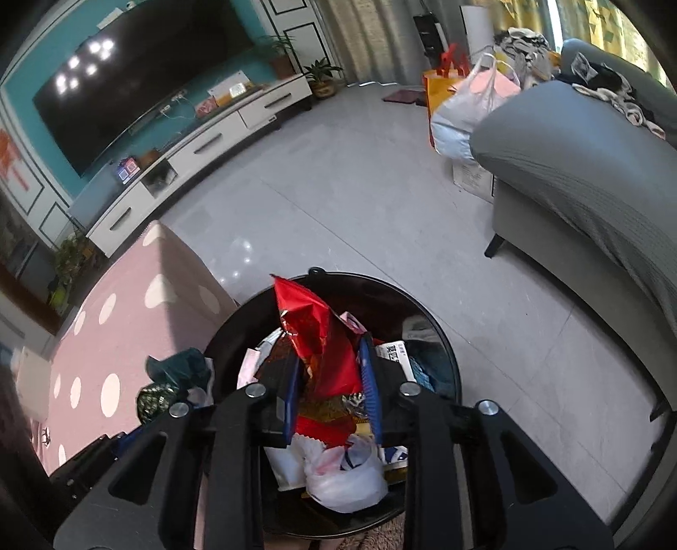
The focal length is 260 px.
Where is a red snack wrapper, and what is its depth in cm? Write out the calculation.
Pixel: (318, 335)
Opposite edges: (291, 342), (344, 324)
Size in pixels = √((344 − 291)² + (342 − 324)²) = 56 px
True size ≈ 2.3 cm
Distance = focal length × true size ÷ size in pixels = 260 × 2.3 ÷ 56 = 10.7 cm
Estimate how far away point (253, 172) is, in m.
1.363
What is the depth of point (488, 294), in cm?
57.4
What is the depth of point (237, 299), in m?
0.826
